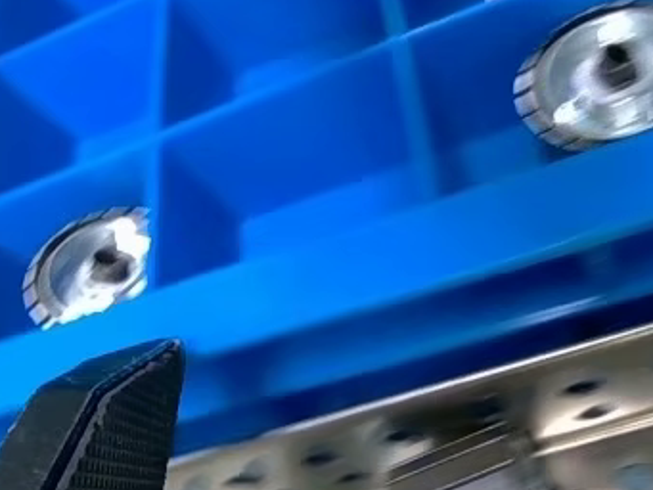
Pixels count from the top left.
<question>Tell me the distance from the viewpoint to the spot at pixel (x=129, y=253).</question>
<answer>0.152 m</answer>
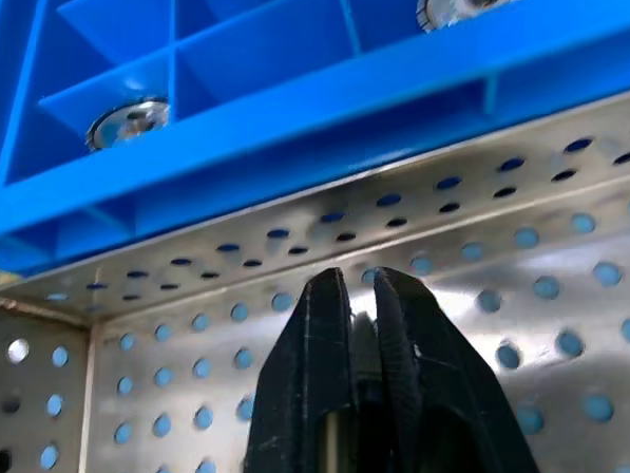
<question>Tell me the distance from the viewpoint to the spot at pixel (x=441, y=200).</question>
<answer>0.107 m</answer>
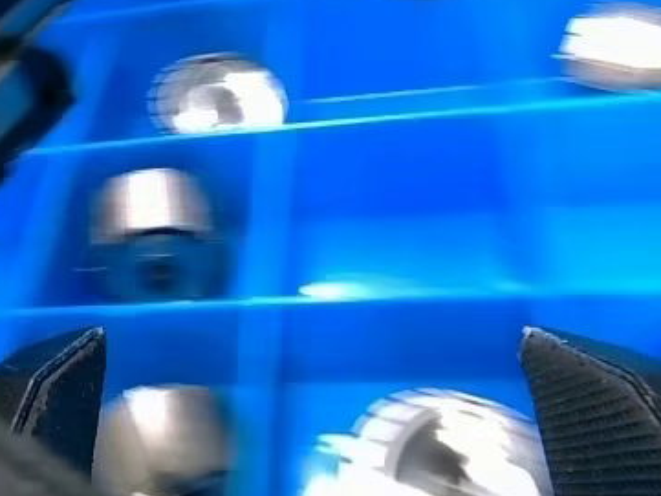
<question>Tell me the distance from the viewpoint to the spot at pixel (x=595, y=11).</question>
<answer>0.179 m</answer>
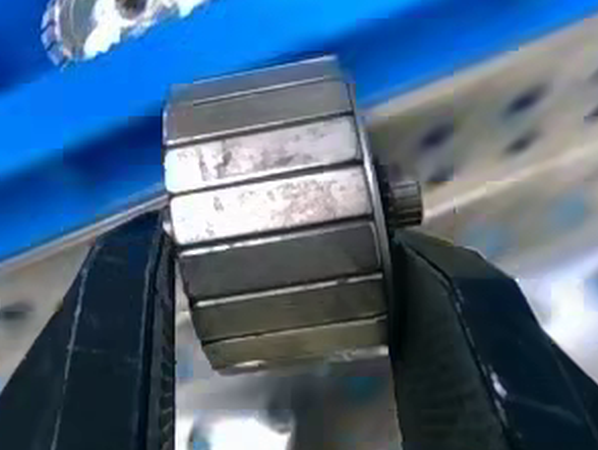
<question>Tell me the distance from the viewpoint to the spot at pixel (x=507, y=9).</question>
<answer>0.113 m</answer>
